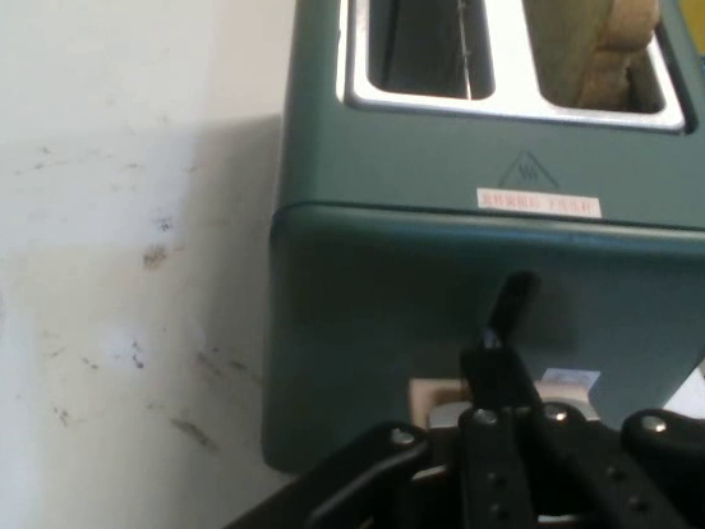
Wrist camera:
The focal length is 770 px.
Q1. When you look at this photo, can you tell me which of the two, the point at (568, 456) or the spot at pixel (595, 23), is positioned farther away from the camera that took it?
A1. The spot at pixel (595, 23)

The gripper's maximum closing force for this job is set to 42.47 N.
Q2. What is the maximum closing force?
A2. 42.47 N

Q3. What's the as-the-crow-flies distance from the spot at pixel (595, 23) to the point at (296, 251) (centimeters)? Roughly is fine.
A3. 11 centimetres

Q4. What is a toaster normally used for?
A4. It is used for browning slices of bread with heat.

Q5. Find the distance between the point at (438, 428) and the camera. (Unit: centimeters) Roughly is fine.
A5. 15 centimetres

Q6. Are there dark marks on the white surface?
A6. Yes, there are several dark marks on the white surface.

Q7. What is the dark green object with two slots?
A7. It is a toaster.

